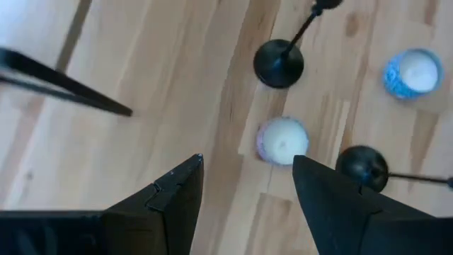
<question>Sideways, where's the candle stick holder located at x=279, y=57 compared to the fingertips in centimetres?</question>
<answer>5.6 centimeters to the right</answer>
<question>How far must the arm move sideways so the gripper is aligned with the patterned tealight candle located at x=282, y=137 in centimetres?</question>
<answer>5.5 centimeters to the right</answer>
<question>How far in the gripper's pointing direction does the candle stick holder located at x=279, y=57 lie beyond the fingertips in centimetres?</question>
<answer>21.8 centimeters</answer>
